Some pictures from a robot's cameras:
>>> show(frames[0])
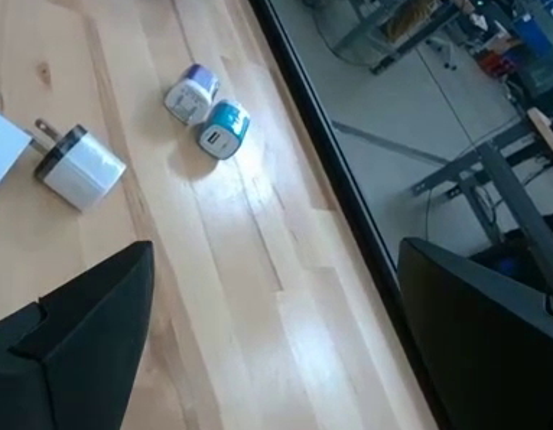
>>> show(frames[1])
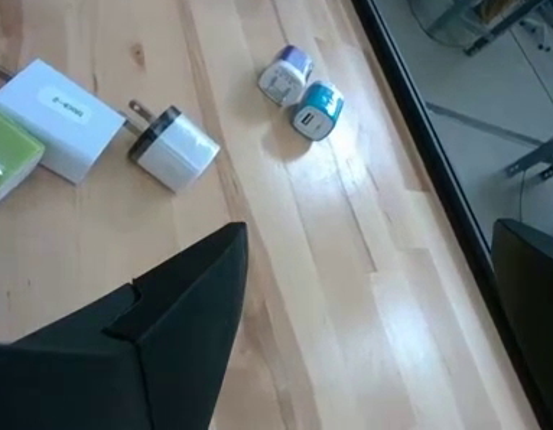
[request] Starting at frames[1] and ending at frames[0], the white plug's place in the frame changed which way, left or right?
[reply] left
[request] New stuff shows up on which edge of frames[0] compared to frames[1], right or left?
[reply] right
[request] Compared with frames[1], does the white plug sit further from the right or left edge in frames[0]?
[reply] right
